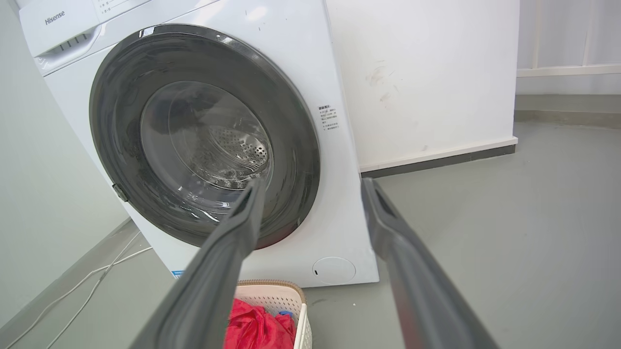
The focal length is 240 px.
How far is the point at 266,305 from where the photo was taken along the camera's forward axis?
61.2 centimetres

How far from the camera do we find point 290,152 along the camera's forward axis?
0.450 meters

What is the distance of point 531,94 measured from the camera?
1307 millimetres

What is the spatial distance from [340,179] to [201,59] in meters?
0.333

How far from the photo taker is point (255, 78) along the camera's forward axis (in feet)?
1.278

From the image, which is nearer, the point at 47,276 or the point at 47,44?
the point at 47,44

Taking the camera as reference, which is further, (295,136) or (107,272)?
(107,272)

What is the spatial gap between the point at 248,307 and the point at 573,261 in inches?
32.11

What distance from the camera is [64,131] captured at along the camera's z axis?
1087 millimetres

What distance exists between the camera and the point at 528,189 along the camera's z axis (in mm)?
816

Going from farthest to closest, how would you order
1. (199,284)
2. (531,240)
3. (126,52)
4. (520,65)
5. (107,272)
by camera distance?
(520,65), (107,272), (531,240), (126,52), (199,284)

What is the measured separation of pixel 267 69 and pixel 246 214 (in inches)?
13.34

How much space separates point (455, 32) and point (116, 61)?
1.018 meters

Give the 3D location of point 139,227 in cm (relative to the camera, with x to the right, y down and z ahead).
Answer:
(-45.9, 15.0, 64.5)

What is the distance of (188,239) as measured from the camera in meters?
0.593

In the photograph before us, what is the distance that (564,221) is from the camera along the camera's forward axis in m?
0.662

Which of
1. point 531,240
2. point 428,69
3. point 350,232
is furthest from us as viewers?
point 428,69

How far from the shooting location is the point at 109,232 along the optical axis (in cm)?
123.5

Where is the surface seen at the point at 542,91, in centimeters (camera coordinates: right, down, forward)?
(129.7, -44.6, 126.7)

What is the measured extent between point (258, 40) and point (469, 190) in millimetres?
905

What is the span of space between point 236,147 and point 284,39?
0.263 m

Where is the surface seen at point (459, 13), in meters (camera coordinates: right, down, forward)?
(0.530, -0.556, 0.813)

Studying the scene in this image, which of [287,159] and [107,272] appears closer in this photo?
[287,159]
